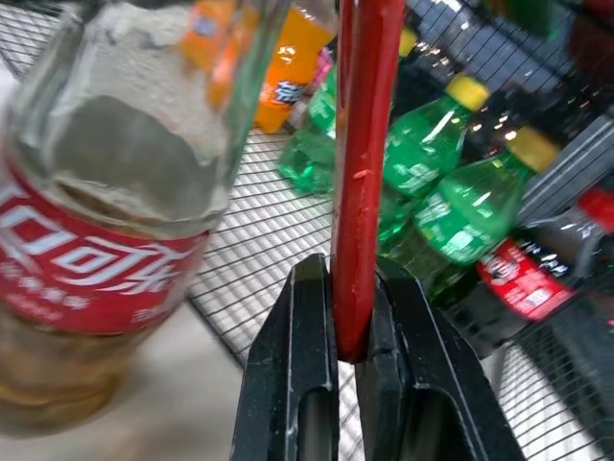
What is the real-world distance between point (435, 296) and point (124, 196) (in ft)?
0.900

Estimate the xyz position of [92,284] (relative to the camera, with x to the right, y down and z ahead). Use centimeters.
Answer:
(-5.3, 1.4, 9.4)

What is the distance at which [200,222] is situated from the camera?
0.330 ft

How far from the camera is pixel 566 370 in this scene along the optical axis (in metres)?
0.348

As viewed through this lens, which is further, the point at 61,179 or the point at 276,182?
the point at 276,182

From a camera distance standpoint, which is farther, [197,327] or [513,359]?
[513,359]

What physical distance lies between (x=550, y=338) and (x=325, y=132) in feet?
0.943

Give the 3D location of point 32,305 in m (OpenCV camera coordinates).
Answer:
(-0.068, 0.019, 0.094)

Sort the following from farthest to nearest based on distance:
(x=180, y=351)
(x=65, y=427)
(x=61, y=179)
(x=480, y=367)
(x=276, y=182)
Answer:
(x=276, y=182) > (x=180, y=351) > (x=65, y=427) > (x=61, y=179) > (x=480, y=367)

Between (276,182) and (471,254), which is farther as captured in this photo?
(276,182)

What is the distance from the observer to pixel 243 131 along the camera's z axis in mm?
100

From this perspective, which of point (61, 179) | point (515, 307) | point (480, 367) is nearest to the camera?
point (480, 367)

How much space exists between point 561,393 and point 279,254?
0.301 metres

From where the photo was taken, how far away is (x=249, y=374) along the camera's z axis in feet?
0.203

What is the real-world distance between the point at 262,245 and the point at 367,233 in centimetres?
21.5

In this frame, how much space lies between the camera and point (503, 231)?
264mm

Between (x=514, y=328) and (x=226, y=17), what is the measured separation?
284mm

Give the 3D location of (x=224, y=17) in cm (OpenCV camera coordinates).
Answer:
(-1.6, -4.4, 7.8)

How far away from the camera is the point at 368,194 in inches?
2.50

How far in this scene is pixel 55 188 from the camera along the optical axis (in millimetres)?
83

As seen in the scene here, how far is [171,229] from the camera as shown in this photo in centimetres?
9.5

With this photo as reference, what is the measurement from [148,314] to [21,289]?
0.032 m

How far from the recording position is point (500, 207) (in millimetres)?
259
